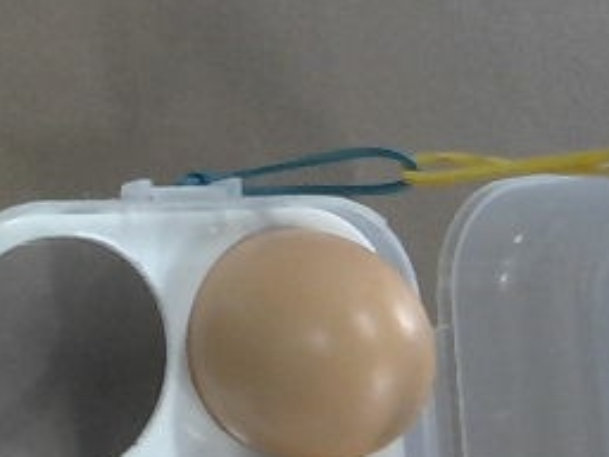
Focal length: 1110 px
Could a parallel gripper set to 3 cm close around the egg at (310, 339)? Return a boolean.
False
Find the depth of the egg at (310, 339). Measure in centimeters. Leave out the unit.
19.3
